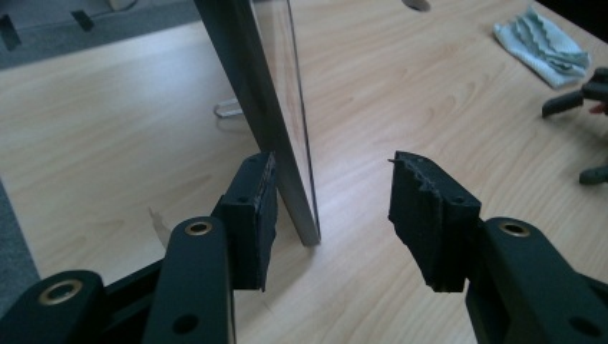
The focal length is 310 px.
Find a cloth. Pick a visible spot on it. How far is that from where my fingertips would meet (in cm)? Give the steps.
Where the fingertips would meet: pixel (331, 177), depth ≈ 11.2 cm
Cloth: pixel (531, 37), depth ≈ 43.7 cm
Ahead = object depth - fingertip depth = 43.7 - 11.2 = 32.5 cm
Right of the fingertips ≈ 31.2 cm
Down from the fingertips ≈ -19.2 cm
Distance = sqrt(ahead^2 + right^2 + down^2) = sqrt(32.5^2 + 31.2^2 + (-19.2)^2) = 49.0 cm
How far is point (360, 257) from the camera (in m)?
0.243
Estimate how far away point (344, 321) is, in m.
0.216
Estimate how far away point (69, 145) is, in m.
0.252
